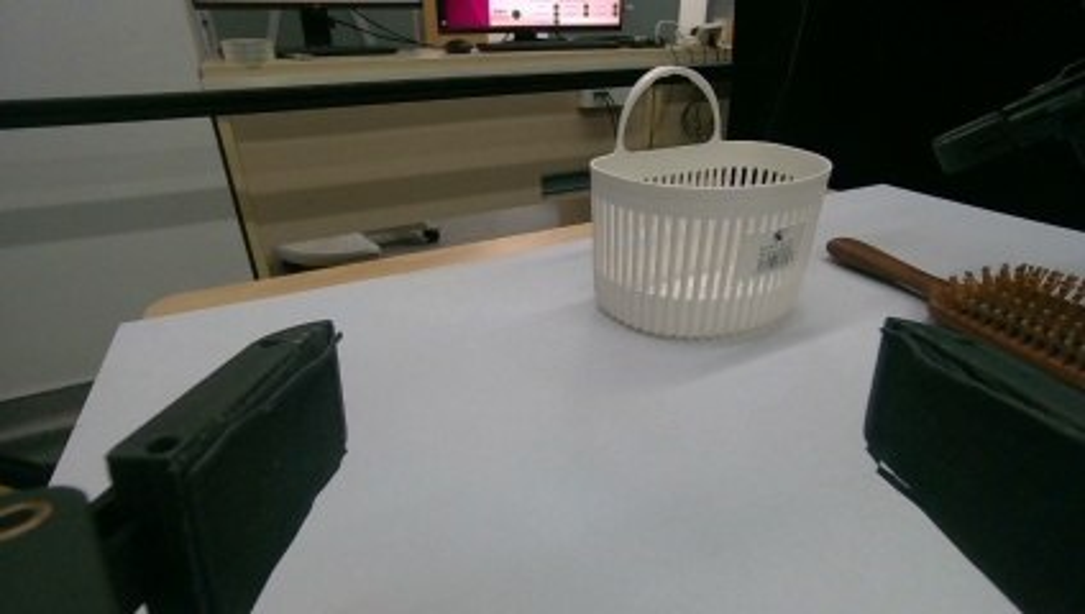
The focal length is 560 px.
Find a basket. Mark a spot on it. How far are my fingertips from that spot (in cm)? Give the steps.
Where the fingertips would meet: at (591, 343), depth ≈ 11.4 cm
Basket: at (710, 241), depth ≈ 32.0 cm
Forward = object depth - fingertip depth = 32.0 - 11.4 = 20.6 cm
Right of the fingertips ≈ 8.6 cm
Down from the fingertips ≈ -4.5 cm
Distance = √(forward² + right² + down²) = √(20.6² + 8.6² + (-4.5)²) = 22.8 cm
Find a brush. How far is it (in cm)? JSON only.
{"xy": [1012, 300], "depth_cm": 33.1}
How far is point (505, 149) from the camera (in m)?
1.560
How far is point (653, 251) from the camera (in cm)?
33.1
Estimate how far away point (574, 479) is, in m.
0.248
